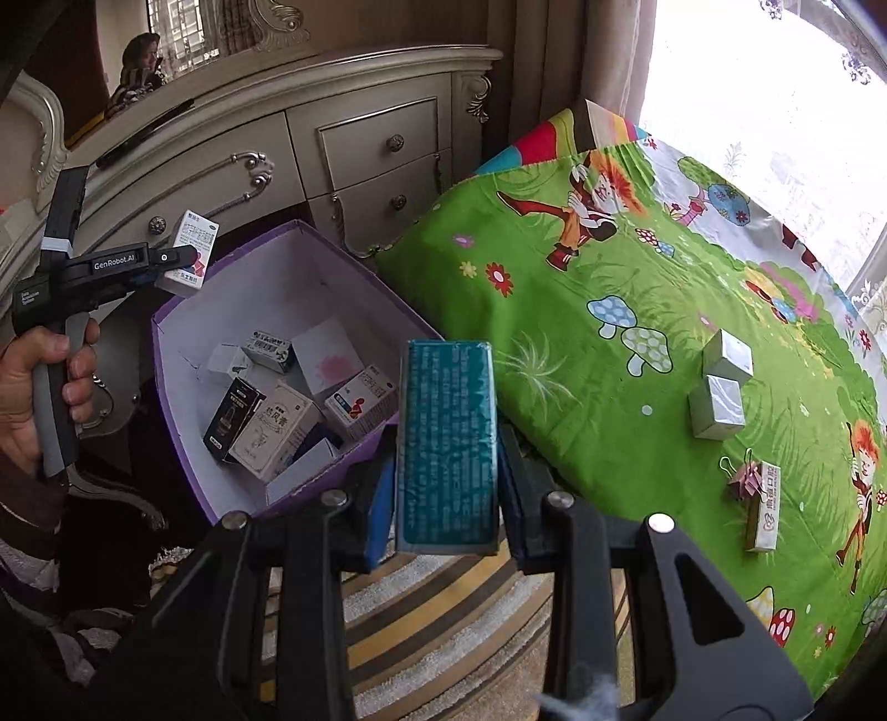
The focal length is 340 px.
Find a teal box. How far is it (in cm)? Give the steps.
Location: (448, 438)
Opposite edges: (397, 448), (498, 448)
Apparent size = 498 - 397 = 101 px
True size: about 2.9 cm
Depth = focal length * true size / apparent size = 340 * 2.9 / 101 = 9.8 cm
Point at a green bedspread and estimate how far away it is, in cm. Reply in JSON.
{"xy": [582, 389], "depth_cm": 25.2}
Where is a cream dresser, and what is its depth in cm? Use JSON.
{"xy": [361, 145], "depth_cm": 42.4}
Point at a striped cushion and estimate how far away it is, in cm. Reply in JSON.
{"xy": [433, 622], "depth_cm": 12.0}
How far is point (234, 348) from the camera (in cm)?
36.0
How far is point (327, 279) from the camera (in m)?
0.449
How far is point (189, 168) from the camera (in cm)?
30.6
